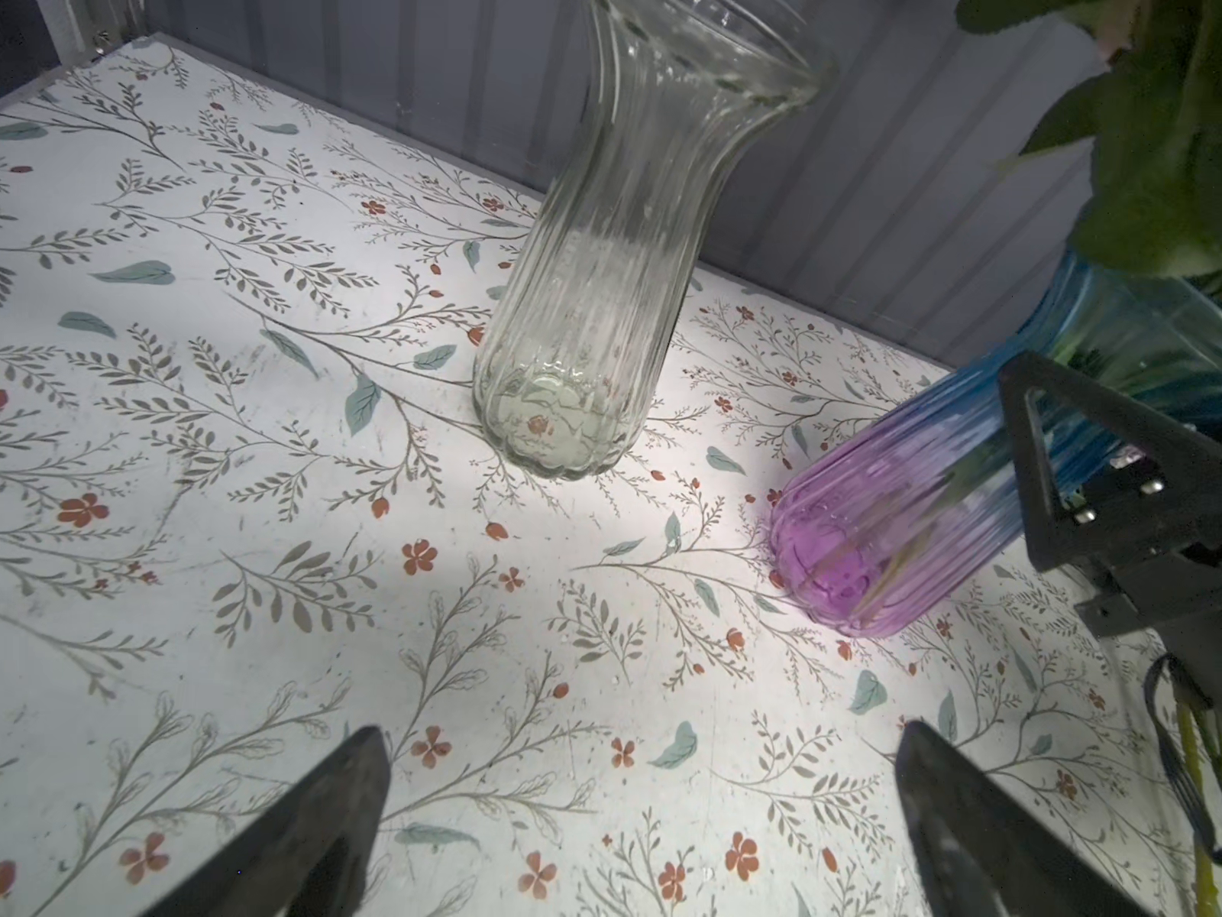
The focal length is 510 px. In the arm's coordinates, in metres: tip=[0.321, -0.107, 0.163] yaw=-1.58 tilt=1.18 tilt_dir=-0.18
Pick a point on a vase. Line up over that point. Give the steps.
Vase: at (703, 68)
Spot straight below the gripper: (495, 838)
Gap right in the picture: about -0.003 m
Gap up in the picture: about 0.153 m
Picture right, in the arm's axes = (cos(yaw), sin(yaw)) = (cos(-1.58), sin(-1.58)) = (-0.009, -1.000)
Picture up, in the arm's axes = (-sin(yaw), cos(yaw)) = (1.000, -0.009)
Move = gap right * picture right + gap up * picture up = -0.003 * (-0.009, -1.000) + 0.153 * (1.000, -0.009) = (0.153, 0.002) m
Target = tip + move = (0.321, -0.107) + (0.153, 0.002) = (0.474, -0.105) m
Length of the move = sqrt(0.153^2 + 0.002^2) = 0.153 m
Lined up to begin with (within 0.02 m)? 0.153 >= 0.02, so no
